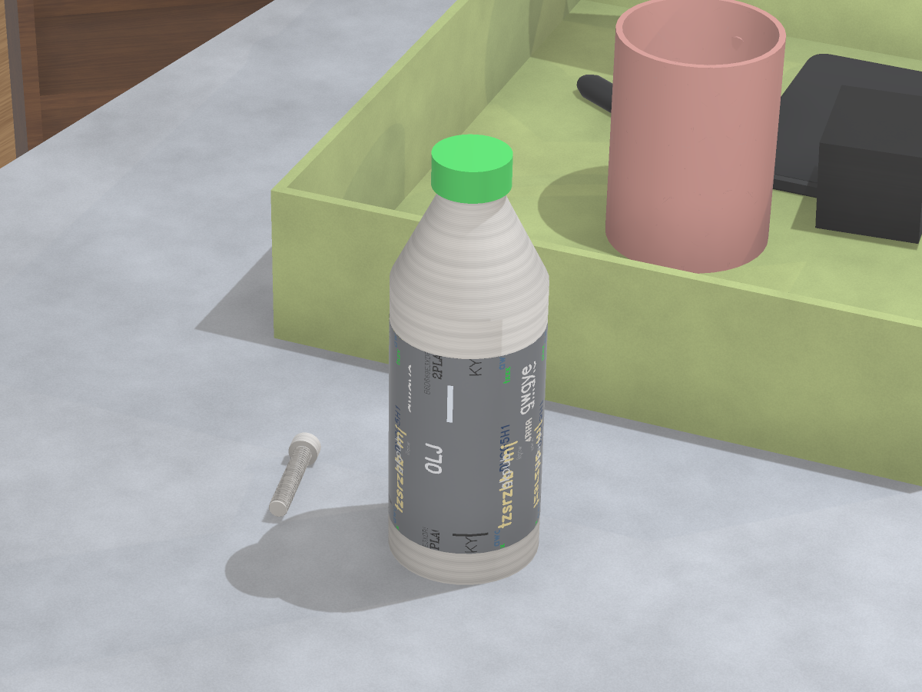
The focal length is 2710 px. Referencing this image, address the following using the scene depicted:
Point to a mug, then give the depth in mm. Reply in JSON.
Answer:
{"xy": [694, 133], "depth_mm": 1227}

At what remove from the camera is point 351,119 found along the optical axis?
4.054ft

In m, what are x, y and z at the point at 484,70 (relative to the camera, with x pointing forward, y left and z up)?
(1.395, -0.012, 0.142)

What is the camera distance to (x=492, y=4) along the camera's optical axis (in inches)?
54.55

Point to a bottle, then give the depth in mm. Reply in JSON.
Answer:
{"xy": [467, 376], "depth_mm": 1010}

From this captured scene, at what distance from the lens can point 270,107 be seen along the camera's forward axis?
4.630 feet

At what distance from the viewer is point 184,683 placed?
1006 millimetres

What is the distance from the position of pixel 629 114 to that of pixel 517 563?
0.265 meters

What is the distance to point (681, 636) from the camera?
1036 mm

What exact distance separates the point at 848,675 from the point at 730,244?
0.982 feet

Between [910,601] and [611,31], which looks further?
[611,31]

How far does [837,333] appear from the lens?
110.4cm

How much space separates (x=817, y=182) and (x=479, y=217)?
0.332m

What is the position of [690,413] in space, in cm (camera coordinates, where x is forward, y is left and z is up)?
(115.1, -9.7, -2.9)

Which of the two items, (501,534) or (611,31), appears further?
(611,31)

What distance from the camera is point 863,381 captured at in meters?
1.111

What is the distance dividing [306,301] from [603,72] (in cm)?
31.3

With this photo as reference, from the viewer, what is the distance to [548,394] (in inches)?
46.20

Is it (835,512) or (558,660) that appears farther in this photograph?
(835,512)
